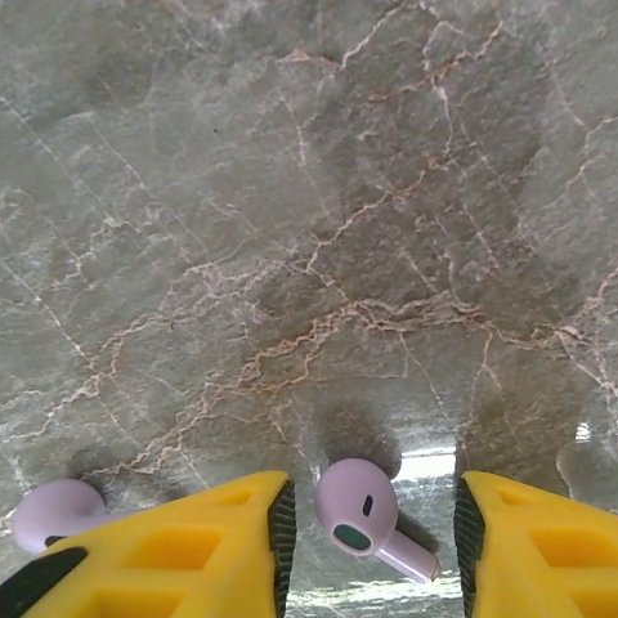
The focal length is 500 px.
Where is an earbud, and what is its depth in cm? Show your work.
Pixel: (355, 498)
Edge pixels: (339, 548), (397, 513)
Apparent span = sqrt((397 - 339)^2 + (548 - 513)^2) = 68 px
Real span: about 1.2 cm
Depth = focal length * real span / apparent span = 500 * 1.2 / 68 = 8.8 cm
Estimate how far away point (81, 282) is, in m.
0.088
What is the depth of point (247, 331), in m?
0.088
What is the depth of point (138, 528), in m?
0.068
